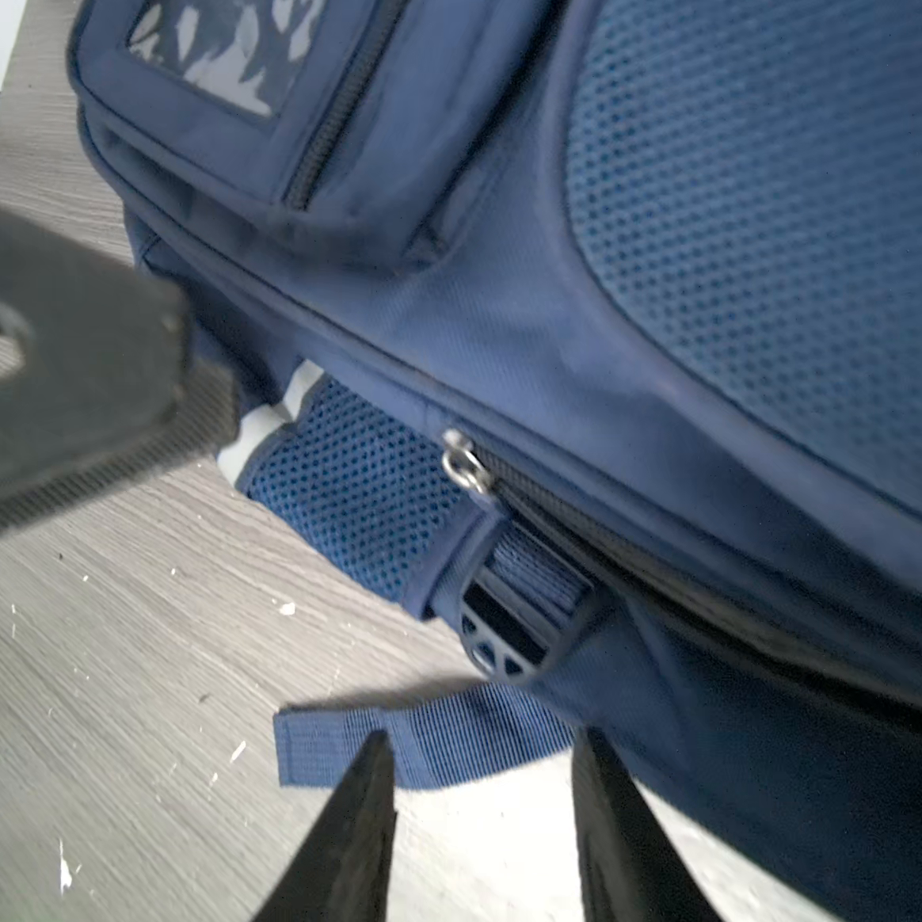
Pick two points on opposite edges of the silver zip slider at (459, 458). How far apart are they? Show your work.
Actual span: about 1.8 cm
Edge pixels: (444, 433), (487, 504)
Span in pixels = sqrt((487 - 444)^2 + (504 - 433)^2) = 83 px
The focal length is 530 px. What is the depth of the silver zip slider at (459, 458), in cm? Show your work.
Distance = focal length * actual span / span in pixels = 530 * 1.8 / 83 = 11.5 cm
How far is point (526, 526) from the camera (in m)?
0.12
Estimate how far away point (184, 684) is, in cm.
23.3
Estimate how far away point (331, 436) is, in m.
0.14
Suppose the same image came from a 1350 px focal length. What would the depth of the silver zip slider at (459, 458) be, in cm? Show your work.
Distance = focal length * actual span / span in pixels = 1350 * 1.8 / 83 = 29.3 cm
